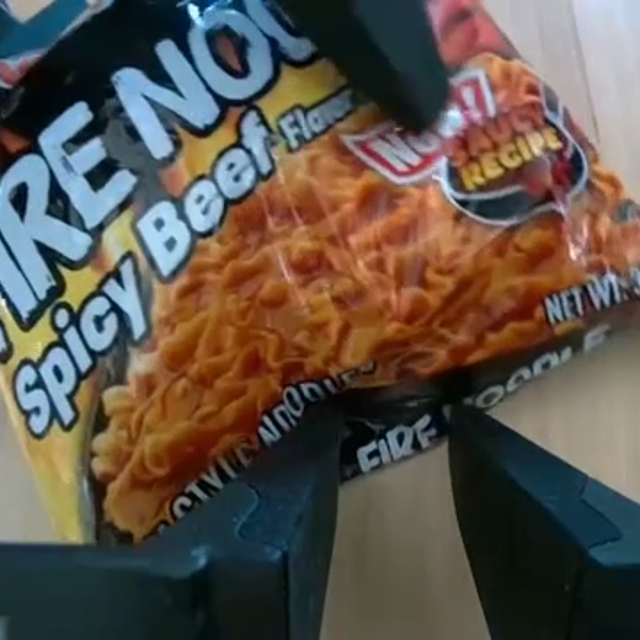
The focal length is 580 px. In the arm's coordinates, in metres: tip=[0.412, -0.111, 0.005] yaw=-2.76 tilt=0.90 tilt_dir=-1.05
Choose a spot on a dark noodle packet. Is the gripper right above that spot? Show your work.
Dark noodle packet: pixel (296, 267)
Going straight down, the gripper lands at: (390, 426)
Gap right in the image ≈ -0.011 m
Gap up in the image ≈ 0.014 m
Image right, in the arm's axes = (cos(yaw), sin(yaw)) = (cos(-2.76), sin(-2.76)) = (-0.928, -0.372)
Image up, in the arm's axes = (-sin(yaw), cos(yaw)) = (0.372, -0.928)
Move = gap right × image right + gap up × image up = -0.011 × (-0.928, -0.372) + 0.014 × (0.372, -0.928) = (0.015, -0.009) m
New position = tip + move = (0.412, -0.111) + (0.015, -0.009) = (0.427, -0.120) m
Length of the move = √(0.015² + (-0.009)²) = 0.017 m
Lined up (within 0.02 m)? 0.017 < 0.02, so yes
